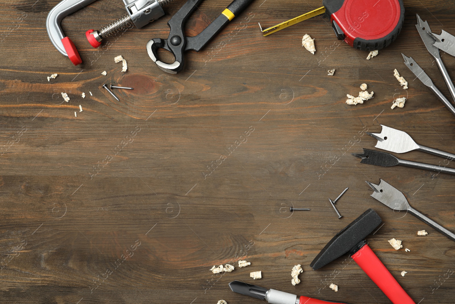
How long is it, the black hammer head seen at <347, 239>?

It measures roughly 0.095 m.

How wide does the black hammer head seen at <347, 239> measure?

Just about 0.023 m.

